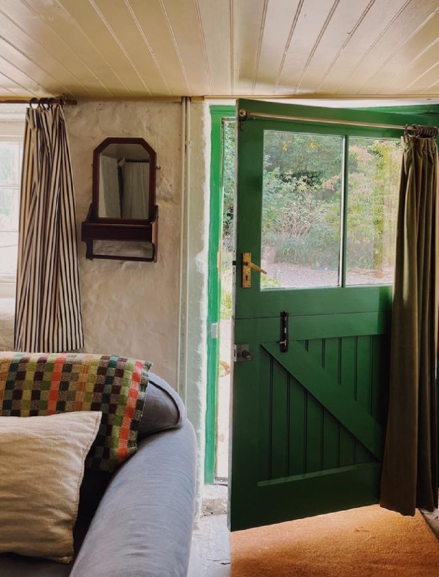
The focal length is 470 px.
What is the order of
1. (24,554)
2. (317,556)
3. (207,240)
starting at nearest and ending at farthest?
1. (24,554)
2. (317,556)
3. (207,240)

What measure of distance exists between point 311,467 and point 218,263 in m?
1.15

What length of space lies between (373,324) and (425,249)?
43 cm

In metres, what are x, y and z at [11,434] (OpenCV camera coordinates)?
(-0.57, 0.40, 1.31)

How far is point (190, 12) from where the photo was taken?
144cm

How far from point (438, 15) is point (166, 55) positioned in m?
0.93

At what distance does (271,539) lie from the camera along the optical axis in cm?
224

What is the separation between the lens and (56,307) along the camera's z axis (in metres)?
2.27

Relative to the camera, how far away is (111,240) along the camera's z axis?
2363mm

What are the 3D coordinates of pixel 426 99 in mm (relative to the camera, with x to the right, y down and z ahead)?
(983, -897, 2256)

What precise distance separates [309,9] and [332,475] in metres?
1.94

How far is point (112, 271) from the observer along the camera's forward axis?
7.93ft

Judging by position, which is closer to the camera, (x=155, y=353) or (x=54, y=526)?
(x=54, y=526)

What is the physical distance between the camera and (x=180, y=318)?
7.91 feet

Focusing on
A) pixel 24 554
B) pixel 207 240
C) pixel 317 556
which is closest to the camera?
pixel 24 554

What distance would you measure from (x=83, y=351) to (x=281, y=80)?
1598mm

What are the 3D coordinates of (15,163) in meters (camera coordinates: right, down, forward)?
(-1.17, -0.72, 2.72)

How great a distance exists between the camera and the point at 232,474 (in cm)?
214

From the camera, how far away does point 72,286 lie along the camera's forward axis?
231 centimetres

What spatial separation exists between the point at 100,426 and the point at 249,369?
2.75ft

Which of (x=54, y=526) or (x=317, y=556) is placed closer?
(x=54, y=526)

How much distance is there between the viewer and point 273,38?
1.60 m
